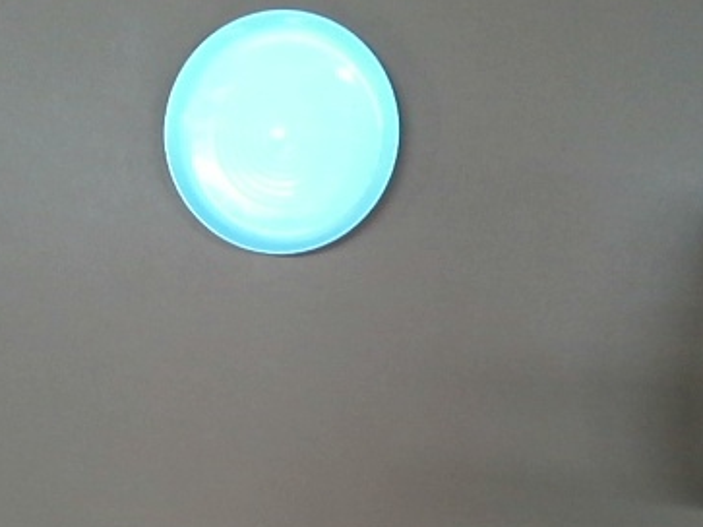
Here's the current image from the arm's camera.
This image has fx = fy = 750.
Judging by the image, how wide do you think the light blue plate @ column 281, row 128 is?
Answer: 7.2 in
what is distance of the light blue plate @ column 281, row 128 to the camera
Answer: 23.4 in
